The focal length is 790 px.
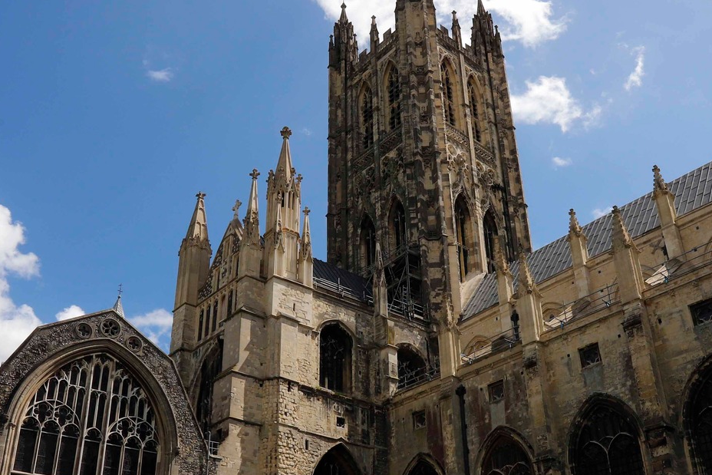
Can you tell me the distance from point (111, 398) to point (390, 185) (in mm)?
22275

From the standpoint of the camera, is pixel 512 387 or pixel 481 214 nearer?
pixel 512 387

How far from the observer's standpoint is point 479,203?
145ft

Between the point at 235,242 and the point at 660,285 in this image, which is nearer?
the point at 660,285

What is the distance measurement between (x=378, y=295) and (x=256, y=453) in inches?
390

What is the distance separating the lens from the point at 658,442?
70.4 ft

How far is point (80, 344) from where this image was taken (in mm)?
25923

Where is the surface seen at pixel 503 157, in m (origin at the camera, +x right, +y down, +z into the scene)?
(9.06, -4.76, 49.15)

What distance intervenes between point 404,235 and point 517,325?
11.6 metres

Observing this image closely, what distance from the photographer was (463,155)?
45.8m

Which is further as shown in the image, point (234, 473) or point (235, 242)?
point (235, 242)

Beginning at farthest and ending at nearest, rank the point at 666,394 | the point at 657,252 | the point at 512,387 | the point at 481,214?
1. the point at 481,214
2. the point at 657,252
3. the point at 512,387
4. the point at 666,394

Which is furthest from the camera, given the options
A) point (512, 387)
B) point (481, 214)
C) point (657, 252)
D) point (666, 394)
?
point (481, 214)

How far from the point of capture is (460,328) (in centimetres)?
3642

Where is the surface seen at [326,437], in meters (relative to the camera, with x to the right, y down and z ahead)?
(-1.09, 7.45, 29.02)

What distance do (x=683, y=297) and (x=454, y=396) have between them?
8791mm

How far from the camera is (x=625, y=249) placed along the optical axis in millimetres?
24604

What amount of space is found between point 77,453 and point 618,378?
16836mm

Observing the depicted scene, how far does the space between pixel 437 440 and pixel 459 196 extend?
18.1 metres

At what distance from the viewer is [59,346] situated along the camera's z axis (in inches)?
1003

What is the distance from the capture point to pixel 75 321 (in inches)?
1032

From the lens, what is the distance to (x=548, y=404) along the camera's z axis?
81.9 ft

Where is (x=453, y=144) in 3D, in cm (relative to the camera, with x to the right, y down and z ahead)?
(559, -517, 4583)
